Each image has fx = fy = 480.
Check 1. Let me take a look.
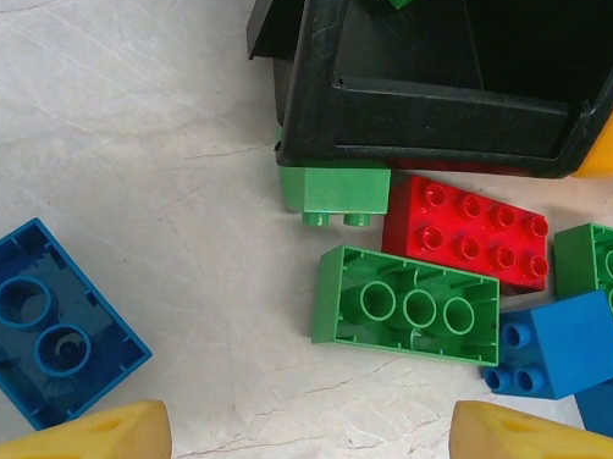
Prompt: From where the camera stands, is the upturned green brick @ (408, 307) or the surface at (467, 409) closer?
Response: The surface at (467, 409)

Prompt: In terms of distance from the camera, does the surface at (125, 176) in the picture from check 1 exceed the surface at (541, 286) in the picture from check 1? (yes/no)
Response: No

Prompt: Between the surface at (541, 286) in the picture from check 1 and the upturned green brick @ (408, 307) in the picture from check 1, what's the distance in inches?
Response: About 2 inches

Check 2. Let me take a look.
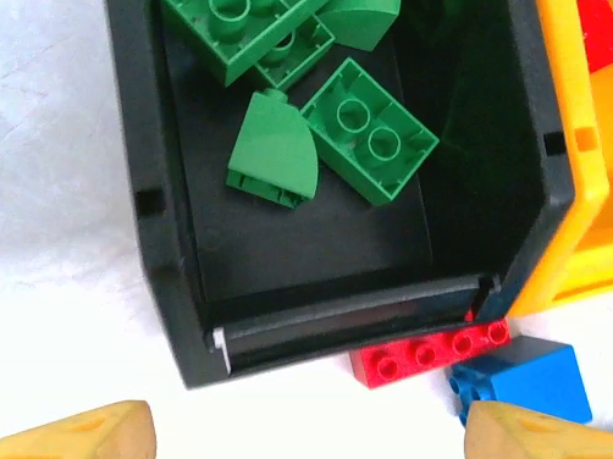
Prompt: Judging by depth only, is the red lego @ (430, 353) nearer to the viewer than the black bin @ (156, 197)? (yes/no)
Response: No

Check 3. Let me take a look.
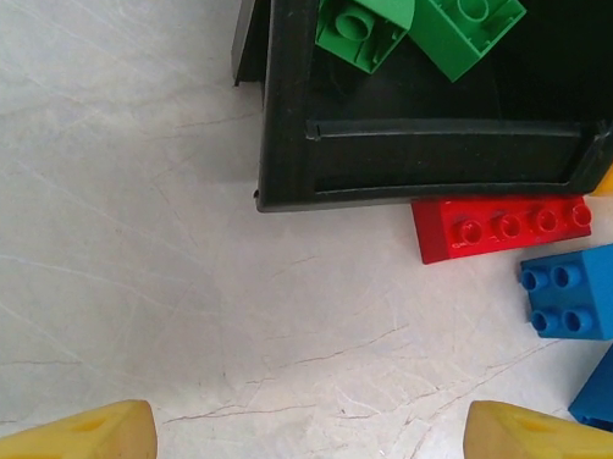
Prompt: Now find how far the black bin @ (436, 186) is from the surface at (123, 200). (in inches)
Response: About 4 inches

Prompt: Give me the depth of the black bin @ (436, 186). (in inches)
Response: About 6 inches

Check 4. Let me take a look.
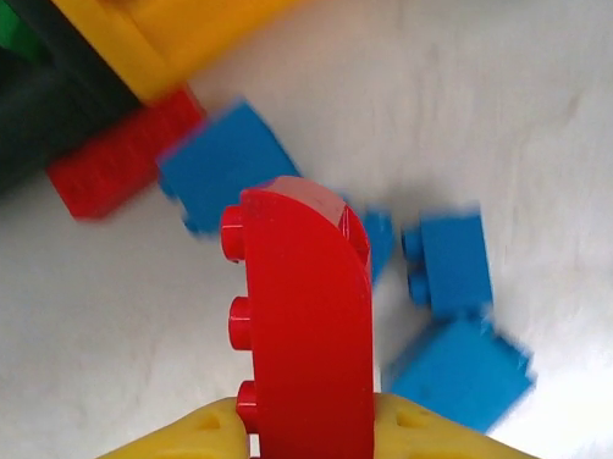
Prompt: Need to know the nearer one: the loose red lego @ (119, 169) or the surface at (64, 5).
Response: The surface at (64, 5)

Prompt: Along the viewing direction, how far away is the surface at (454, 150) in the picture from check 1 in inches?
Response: About 6 inches

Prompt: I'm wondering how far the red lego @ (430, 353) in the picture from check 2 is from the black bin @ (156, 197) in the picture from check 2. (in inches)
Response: About 5 inches

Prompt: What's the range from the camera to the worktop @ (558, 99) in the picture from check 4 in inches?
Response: About 7 inches

